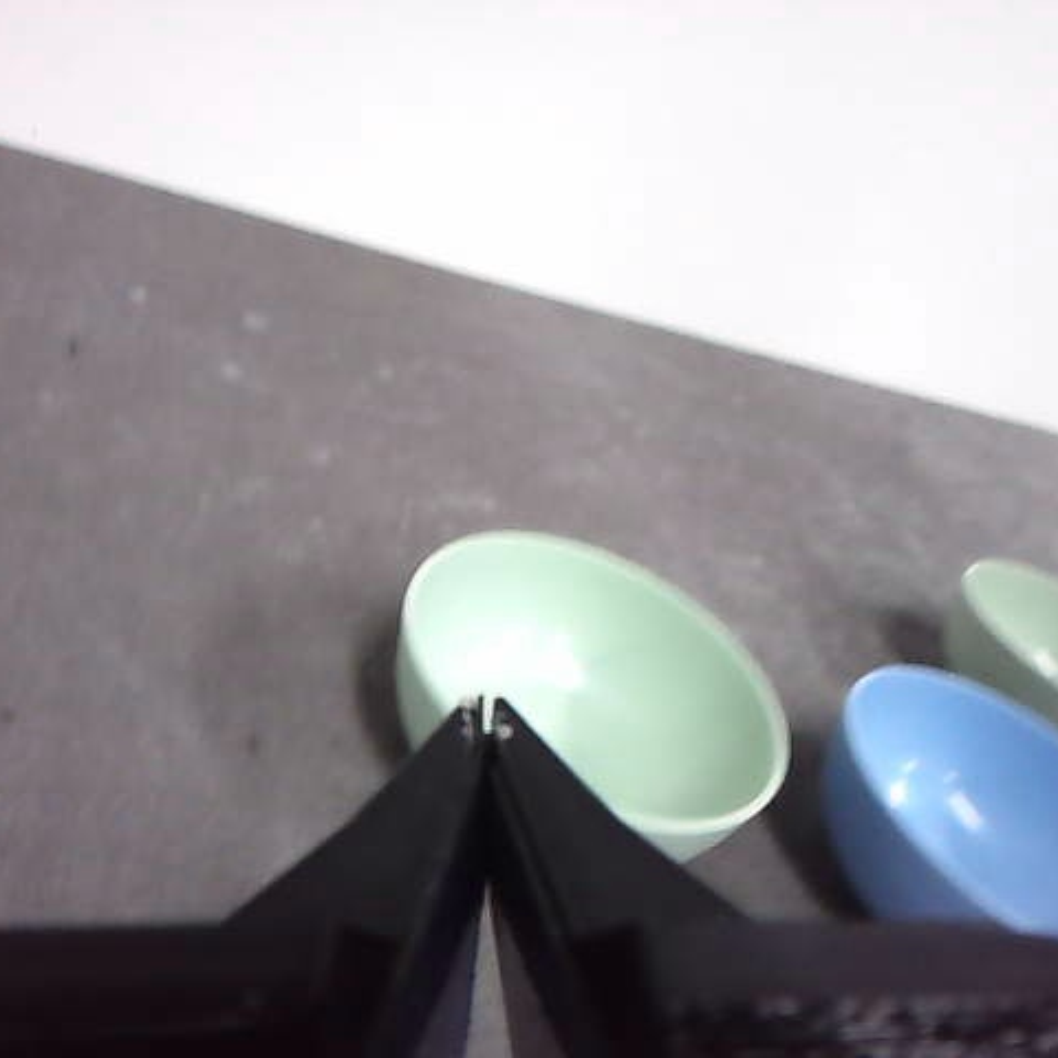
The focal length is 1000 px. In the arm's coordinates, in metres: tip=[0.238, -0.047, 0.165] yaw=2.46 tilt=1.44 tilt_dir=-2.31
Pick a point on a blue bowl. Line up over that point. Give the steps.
Blue bowl: at (964, 810)
Where the gripper would land: below the image
Gap right in the image ≈ 0.262 m
Gap up in the image ≈ 0.206 m
Image right, in the arm's axes = (cos(yaw), sin(yaw)) = (cos(2.46), sin(2.46)) = (-0.777, 0.630)
Image up, in the arm's axes = (-sin(yaw), cos(yaw)) = (-0.630, -0.777)
Move = gap right × image right + gap up × image up = 0.262 × (-0.777, 0.630) + 0.206 × (-0.630, -0.777) = (-0.333, 0.005) m
Goal = tip + move = (0.238, -0.047) + (-0.333, 0.005) = (-0.095, -0.042) m
Distance to move = √((-0.333)² + 0.005²) = 0.333 m
Lined up already (within 0.02 m)? 0.333 ≥ 0.02, so no
